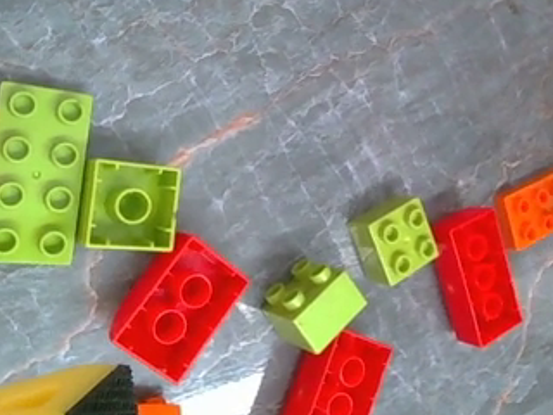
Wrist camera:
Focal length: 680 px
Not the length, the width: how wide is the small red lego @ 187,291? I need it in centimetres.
4.7 centimetres
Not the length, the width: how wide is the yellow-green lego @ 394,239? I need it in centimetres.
3.6 centimetres
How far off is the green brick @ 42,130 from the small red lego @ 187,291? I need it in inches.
3.2 inches
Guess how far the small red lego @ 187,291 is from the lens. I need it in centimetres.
26.2 centimetres
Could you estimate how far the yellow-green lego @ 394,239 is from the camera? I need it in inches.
12.4 inches
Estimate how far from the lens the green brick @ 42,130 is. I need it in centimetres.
24.3 centimetres
